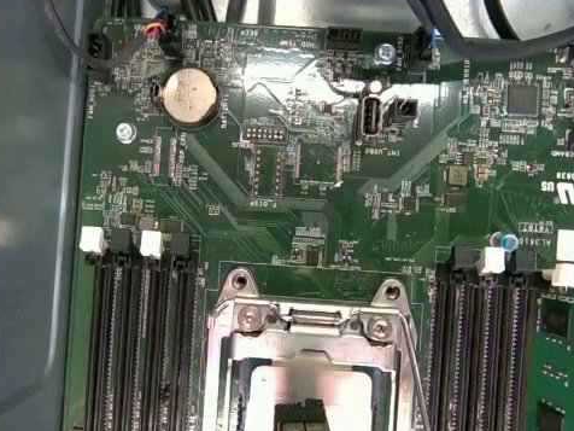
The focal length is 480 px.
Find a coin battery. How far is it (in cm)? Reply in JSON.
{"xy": [188, 95], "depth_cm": 17.2}
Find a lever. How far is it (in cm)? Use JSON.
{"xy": [415, 380], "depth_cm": 17.2}
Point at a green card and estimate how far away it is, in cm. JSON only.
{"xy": [561, 397], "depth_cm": 15.3}
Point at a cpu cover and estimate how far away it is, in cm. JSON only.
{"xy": [293, 320], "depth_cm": 17.0}
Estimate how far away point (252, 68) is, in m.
0.178
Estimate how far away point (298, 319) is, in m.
0.170
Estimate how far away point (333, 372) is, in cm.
16.7
